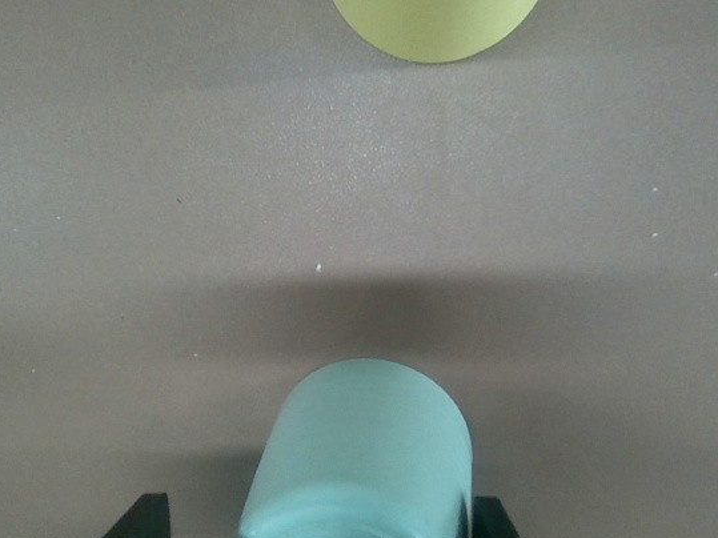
Query: Does the yellow cup lie closer than 260 mm to the tips of the claw?
A: No B: Yes
Result: B
